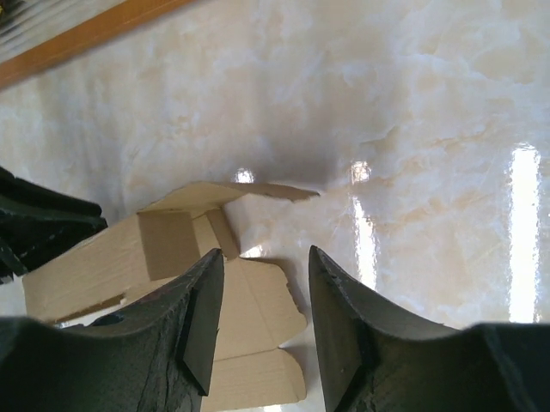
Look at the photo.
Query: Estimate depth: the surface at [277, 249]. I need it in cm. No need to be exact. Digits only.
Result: 29
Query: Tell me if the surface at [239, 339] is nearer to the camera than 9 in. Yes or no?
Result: No
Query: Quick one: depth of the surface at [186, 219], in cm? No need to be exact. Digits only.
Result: 26
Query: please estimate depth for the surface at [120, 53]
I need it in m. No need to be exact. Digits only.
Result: 0.33
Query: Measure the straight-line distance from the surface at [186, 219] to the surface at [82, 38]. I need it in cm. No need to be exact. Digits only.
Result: 21
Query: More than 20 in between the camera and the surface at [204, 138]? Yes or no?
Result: No
